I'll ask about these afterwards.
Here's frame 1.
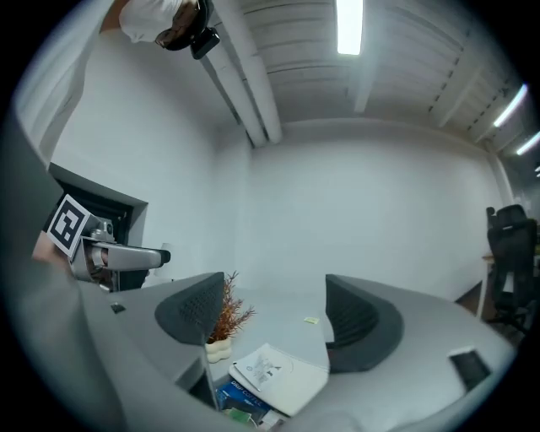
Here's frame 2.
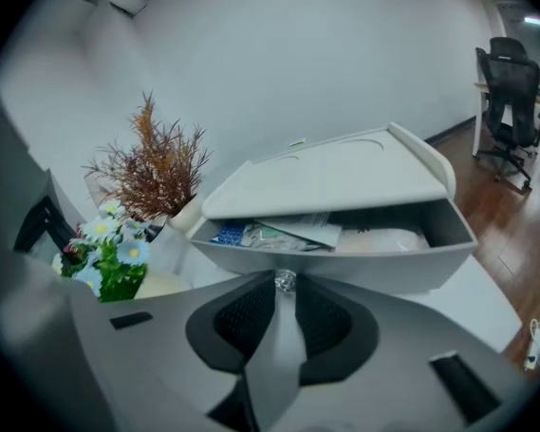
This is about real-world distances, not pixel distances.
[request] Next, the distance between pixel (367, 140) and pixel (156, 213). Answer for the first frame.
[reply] roughly 213.2 cm
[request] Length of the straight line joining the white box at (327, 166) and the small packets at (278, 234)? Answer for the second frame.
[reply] roughly 8.3 cm
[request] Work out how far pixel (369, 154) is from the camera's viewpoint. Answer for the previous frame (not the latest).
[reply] roughly 110.6 cm
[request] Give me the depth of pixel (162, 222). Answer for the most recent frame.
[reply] roughly 54.0 cm
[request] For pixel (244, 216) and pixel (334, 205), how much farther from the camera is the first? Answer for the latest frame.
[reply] roughly 4.7 cm
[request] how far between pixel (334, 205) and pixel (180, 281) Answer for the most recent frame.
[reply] roughly 23.1 cm
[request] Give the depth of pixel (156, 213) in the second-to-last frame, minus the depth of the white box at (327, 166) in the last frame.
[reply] 58.8 cm
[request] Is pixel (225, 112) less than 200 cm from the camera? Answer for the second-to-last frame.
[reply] yes
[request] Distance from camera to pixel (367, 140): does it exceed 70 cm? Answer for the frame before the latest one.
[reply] yes
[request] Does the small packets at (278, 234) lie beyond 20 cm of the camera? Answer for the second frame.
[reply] no
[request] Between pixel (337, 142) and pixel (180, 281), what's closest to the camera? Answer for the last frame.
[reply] pixel (337, 142)
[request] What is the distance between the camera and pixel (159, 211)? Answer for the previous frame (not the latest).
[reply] roughly 73.7 cm
